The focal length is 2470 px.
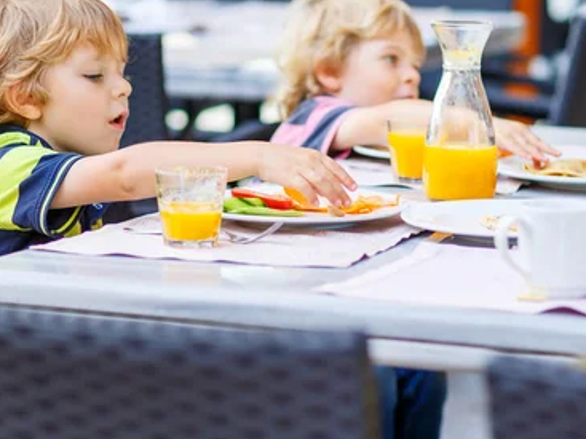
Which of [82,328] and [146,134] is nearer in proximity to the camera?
[82,328]

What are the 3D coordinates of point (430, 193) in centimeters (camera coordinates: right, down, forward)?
(16, -3, 293)

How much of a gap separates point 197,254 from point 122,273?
16 cm

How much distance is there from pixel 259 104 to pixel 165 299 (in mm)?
4129

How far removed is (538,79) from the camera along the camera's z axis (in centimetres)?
632

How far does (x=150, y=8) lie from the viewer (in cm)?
591

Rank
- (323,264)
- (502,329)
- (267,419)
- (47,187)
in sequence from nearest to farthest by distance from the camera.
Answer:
(267,419), (502,329), (323,264), (47,187)

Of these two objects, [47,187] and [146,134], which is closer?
[47,187]

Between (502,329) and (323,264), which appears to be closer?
(502,329)

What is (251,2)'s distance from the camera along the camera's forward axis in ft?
25.0

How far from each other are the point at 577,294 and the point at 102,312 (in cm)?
42

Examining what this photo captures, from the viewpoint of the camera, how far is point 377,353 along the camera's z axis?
2021 millimetres

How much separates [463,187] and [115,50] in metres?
0.51

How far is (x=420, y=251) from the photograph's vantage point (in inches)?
96.8

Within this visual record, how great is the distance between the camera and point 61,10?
3.03m

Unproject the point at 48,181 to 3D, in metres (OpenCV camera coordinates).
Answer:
(-0.27, -0.04, 2.76)

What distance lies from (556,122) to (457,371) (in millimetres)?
3118

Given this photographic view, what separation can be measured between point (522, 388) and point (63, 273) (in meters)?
0.94

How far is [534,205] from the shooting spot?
2.21 m

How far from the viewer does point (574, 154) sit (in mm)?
3432

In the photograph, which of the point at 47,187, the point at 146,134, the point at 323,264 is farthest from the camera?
the point at 146,134

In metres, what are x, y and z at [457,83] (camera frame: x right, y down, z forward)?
(0.19, -0.16, 2.87)

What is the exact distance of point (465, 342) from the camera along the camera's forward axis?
78.8 inches
